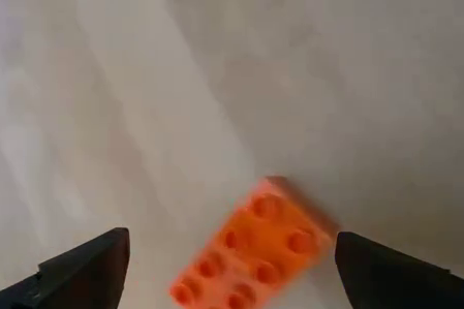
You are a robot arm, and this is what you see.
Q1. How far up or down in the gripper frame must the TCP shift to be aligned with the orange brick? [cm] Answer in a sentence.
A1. According to the wrist camera, the orange brick sits relative to the claw's center line at 1.1 cm down.

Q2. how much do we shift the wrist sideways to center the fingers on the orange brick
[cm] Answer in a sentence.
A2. To line the gripper up with the orange brick, it needs to move 0.7 cm right.

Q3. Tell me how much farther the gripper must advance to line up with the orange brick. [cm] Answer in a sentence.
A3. Projected onto the approach axis, the distance from the fingertips to the orange brick comes to 1.3 cm.

